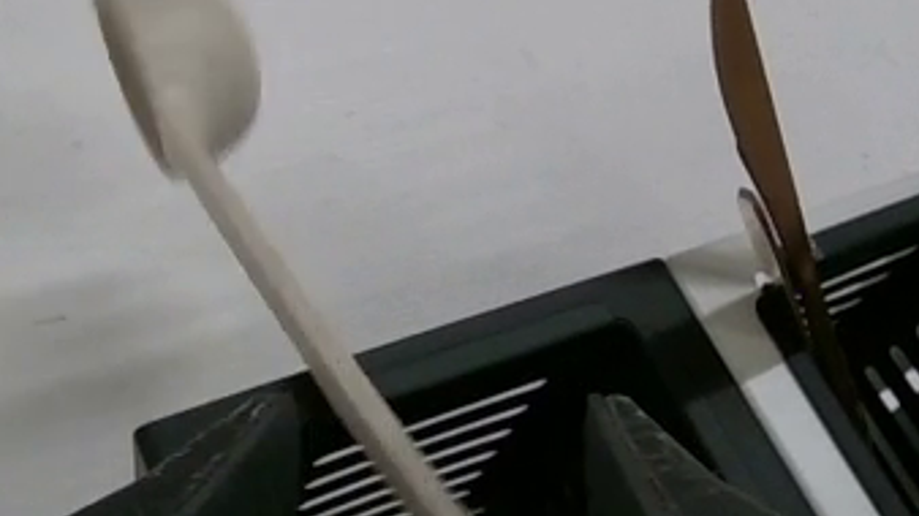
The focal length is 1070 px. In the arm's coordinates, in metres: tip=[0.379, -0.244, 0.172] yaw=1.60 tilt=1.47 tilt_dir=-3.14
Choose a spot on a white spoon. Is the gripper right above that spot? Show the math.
White spoon: at (180, 44)
Where the gripper would land: (410, 467)
Offset right in the picture ≈ -0.048 m
Offset up in the picture ≈ 0.094 m
Picture right, in the arm's axes = (cos(yaw), sin(yaw)) = (cos(1.60), sin(1.60)) = (-0.029, 1.000)
Picture up, in the arm's axes = (-sin(yaw), cos(yaw)) = (-1.000, -0.029)
Move = offset right × picture right + offset up × picture up = -0.048 × (-0.029, 1.000) + 0.094 × (-1.000, -0.029) = (-0.093, -0.051) m
New position = tip + move = (0.379, -0.244) + (-0.093, -0.051) = (0.286, -0.295) m
Distance to move = √((-0.093)² + (-0.051)²) = 0.106 m
Lined up (within 0.02 m)? 0.106 ≥ 0.02, so no
